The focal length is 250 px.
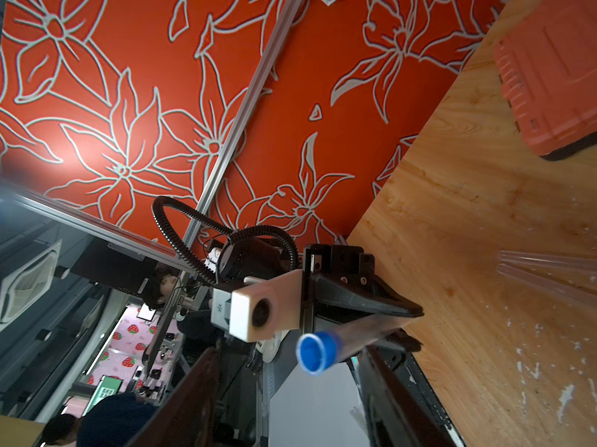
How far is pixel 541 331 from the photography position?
309mm

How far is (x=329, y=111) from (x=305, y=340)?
63.7 cm

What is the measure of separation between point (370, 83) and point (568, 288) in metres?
0.551

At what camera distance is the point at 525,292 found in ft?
1.104

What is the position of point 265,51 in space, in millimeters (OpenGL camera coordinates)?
(-78, 374, -574)

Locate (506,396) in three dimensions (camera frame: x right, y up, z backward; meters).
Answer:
(0.248, -0.194, -0.313)

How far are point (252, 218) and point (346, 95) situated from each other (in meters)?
0.410

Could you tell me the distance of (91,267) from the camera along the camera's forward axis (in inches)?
31.93

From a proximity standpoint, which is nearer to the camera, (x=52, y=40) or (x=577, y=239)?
(x=577, y=239)

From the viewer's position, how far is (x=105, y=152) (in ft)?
2.072

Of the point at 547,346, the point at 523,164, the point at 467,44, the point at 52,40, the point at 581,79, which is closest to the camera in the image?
the point at 547,346

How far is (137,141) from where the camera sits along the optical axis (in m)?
0.629

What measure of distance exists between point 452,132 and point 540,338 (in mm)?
410

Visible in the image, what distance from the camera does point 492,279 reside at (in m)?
0.377

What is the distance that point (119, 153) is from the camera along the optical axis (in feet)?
2.088

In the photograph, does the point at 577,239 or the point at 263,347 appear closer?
the point at 577,239

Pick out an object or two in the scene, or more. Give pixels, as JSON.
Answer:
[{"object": "stopper", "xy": [313, 351]}]

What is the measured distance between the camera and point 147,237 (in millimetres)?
739
